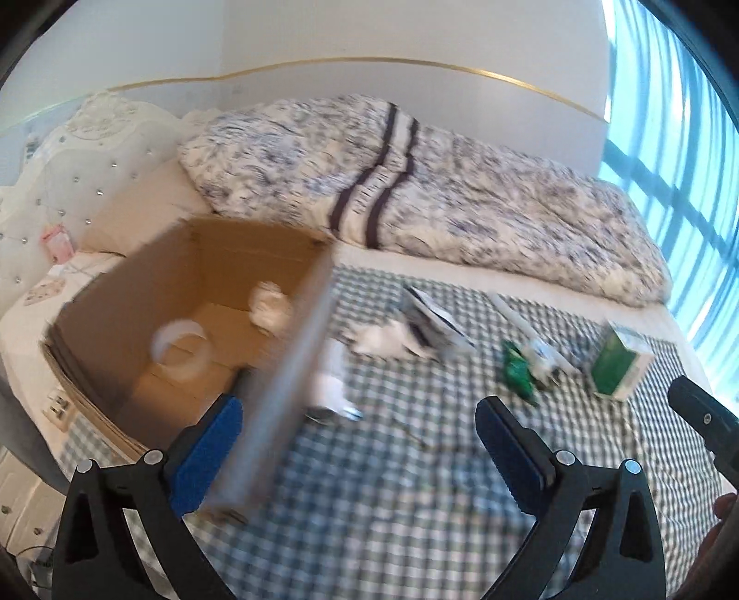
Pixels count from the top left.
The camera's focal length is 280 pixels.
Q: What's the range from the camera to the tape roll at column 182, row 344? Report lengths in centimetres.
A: Estimated at 33.6 cm.
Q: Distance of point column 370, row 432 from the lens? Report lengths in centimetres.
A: It's roughly 28.0 cm from the lens.
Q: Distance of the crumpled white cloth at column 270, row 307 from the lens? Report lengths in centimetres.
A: Depth: 34.3 cm.
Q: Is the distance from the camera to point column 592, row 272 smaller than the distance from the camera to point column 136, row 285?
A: no
